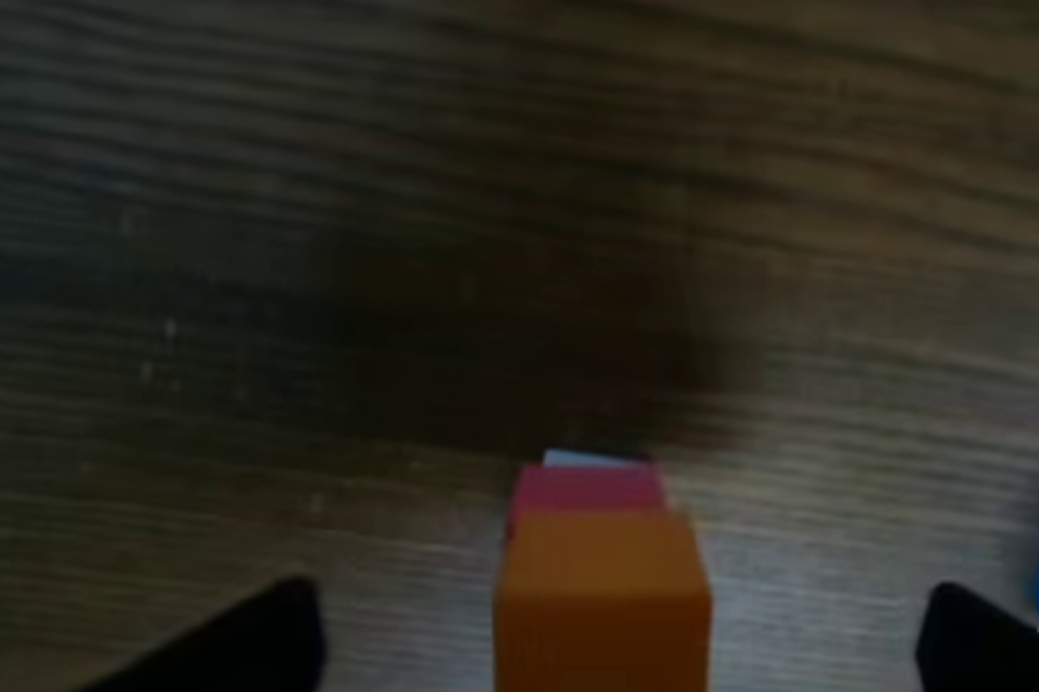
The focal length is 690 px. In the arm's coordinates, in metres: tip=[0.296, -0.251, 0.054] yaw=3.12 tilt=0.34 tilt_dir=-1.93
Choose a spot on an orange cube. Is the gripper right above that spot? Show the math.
Orange cube: pixel (601, 592)
Going straight down, the gripper lands at: (614, 625)
Offset right in the picture ≈ -0.002 m
Offset up in the picture ≈ 0.012 m
Picture right, in the arm's axes = (cos(yaw), sin(yaw)) = (cos(3.12), sin(3.12)) = (-1.000, 0.022)
Picture up, in the arm's axes = (-sin(yaw), cos(yaw)) = (-0.022, -1.000)
Move = offset right × picture right + offset up × picture up = -0.002 × (-1.000, 0.022) + 0.012 × (-0.022, -1.000) = (0.002, -0.012) m
New position = tip + move = (0.296, -0.251) + (0.002, -0.012) = (0.298, -0.263) m
Distance to move = √(0.002² + (-0.012)²) = 0.012 m
Lined up (within 0.02 m)? 0.012 < 0.02, so yes
